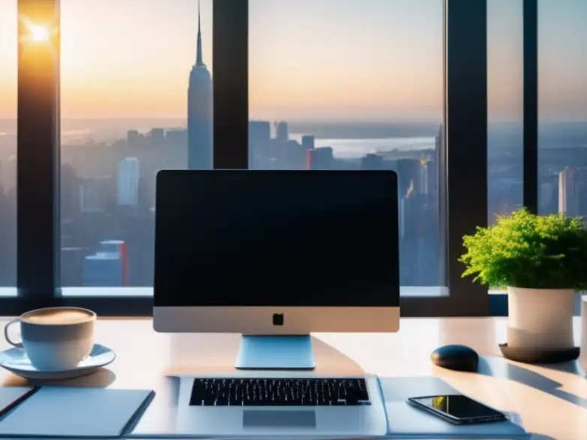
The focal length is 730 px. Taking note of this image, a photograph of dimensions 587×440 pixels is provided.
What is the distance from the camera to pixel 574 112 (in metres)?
2.45

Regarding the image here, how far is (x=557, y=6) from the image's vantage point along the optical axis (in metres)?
2.45

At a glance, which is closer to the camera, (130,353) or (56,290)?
(130,353)

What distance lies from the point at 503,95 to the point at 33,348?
5.63ft

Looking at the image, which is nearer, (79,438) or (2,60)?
(79,438)

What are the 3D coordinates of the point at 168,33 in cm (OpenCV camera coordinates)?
(-42, -63, 244)

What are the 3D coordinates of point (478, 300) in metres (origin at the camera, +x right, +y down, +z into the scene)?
(0.61, 0.27, 2.43)

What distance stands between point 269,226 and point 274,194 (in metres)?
0.07

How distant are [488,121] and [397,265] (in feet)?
3.24

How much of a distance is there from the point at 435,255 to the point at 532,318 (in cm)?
84

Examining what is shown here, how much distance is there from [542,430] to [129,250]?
1.61 meters

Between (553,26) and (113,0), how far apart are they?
1.48 m

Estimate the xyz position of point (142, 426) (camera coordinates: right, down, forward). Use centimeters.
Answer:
(-24, 33, 117)

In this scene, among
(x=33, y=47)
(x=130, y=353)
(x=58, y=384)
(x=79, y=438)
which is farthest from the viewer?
(x=33, y=47)

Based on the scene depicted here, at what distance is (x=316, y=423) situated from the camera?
1.20 metres

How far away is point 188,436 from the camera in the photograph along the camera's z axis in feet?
3.70

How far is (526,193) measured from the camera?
2.44 m

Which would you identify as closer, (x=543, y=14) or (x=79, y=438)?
(x=79, y=438)

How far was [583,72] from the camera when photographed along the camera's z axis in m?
2.45

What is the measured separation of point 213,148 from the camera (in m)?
2.38

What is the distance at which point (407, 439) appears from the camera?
113 cm

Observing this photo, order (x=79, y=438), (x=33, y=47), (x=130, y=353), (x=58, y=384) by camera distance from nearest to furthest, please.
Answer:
1. (x=79, y=438)
2. (x=58, y=384)
3. (x=130, y=353)
4. (x=33, y=47)

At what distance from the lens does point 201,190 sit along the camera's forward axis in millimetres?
1659
